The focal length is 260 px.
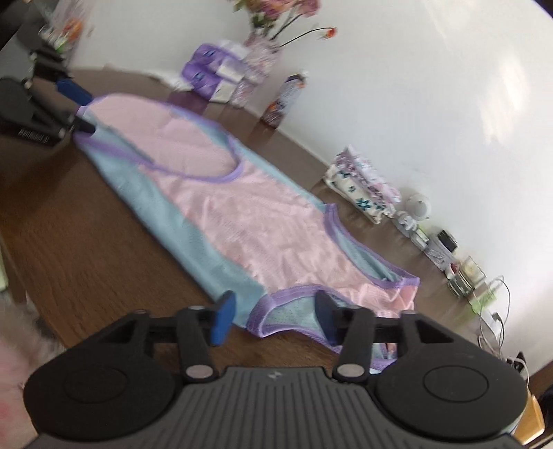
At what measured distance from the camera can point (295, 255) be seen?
0.879 ft

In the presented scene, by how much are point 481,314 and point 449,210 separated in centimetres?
37.4

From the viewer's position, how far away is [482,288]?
0.612m

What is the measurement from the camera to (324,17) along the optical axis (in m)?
0.616

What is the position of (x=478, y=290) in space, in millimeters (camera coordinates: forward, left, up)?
(617, -641, -180)

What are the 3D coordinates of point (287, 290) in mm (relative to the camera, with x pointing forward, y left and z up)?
(219, -10, -49)

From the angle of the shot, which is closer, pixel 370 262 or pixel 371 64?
pixel 370 262

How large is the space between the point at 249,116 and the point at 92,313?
28.53 inches

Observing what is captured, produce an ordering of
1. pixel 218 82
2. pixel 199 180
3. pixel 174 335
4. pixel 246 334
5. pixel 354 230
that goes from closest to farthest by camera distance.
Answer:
pixel 174 335 < pixel 246 334 < pixel 199 180 < pixel 354 230 < pixel 218 82

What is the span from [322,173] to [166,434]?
2.176 ft

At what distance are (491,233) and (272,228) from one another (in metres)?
0.849

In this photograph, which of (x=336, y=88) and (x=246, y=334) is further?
(x=336, y=88)

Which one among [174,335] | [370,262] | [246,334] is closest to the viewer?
[174,335]

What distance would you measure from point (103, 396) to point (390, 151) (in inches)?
33.18

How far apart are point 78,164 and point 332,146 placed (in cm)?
73.2

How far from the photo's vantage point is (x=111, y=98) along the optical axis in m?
0.298

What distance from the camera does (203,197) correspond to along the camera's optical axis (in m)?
0.248

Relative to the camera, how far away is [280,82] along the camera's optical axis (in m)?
0.749

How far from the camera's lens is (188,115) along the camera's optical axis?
15.98 inches

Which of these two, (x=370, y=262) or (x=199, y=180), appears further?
(x=370, y=262)

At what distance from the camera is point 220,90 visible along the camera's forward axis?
0.612m

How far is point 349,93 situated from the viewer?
700 mm

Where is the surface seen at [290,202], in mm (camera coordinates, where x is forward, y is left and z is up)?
(367, -21, 44)
